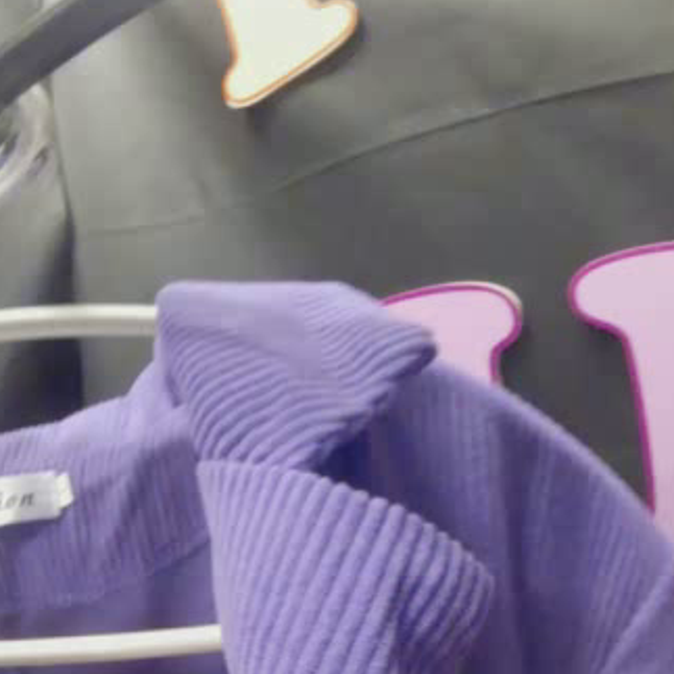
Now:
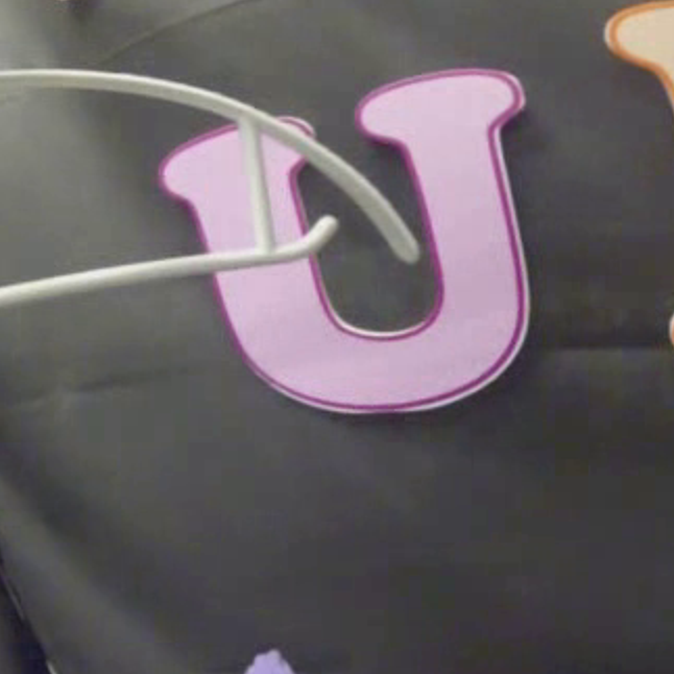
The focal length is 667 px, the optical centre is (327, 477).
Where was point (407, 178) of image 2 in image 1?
[625, 374]
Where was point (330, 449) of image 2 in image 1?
hidden
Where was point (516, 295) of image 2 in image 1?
out of view
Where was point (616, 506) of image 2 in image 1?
out of view
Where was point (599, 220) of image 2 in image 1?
out of view
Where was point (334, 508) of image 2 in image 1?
out of view
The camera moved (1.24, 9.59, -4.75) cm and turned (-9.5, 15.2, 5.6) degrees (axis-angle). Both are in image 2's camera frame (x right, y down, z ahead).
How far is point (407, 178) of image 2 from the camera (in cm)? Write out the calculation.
In image 1: (625, 374)
Lens distortion: too large to triangulate
Depth by eye ≈ 44.1 cm
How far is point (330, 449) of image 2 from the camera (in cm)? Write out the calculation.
In image 1: hidden, so can't triangulate
Depth by eye ≈ 56.0 cm
